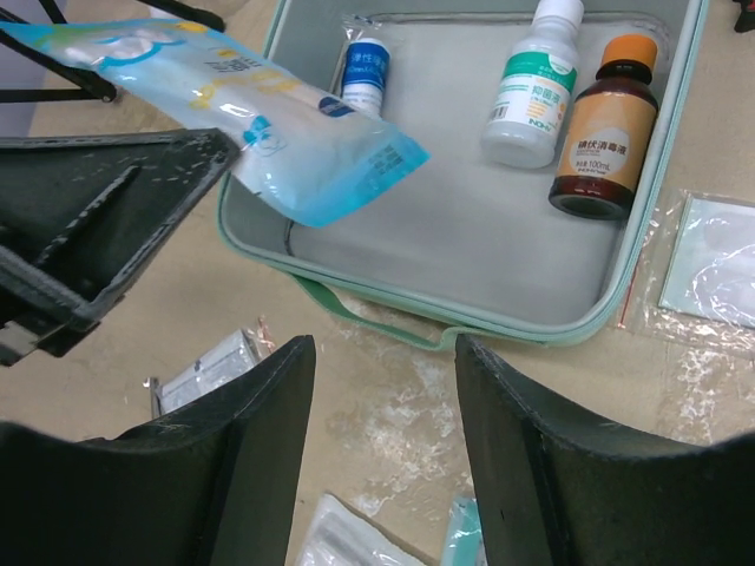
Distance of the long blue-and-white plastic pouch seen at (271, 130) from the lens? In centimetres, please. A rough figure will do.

The long blue-and-white plastic pouch seen at (271, 130) has a depth from the camera of 18 centimetres.

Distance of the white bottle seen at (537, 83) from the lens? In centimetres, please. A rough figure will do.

The white bottle seen at (537, 83) has a depth from the camera of 27 centimetres.

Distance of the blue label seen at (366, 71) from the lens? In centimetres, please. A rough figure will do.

The blue label seen at (366, 71) has a depth from the camera of 33 centimetres.

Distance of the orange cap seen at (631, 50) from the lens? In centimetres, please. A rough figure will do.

The orange cap seen at (631, 50) has a depth from the camera of 26 centimetres.

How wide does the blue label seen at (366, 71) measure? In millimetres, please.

A gripper closing on the blue label seen at (366, 71) needs an opening of about 30 millimetres.

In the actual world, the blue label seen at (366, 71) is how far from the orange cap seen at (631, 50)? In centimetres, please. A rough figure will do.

The orange cap seen at (631, 50) lies at a distance from the blue label seen at (366, 71) of about 17 centimetres.

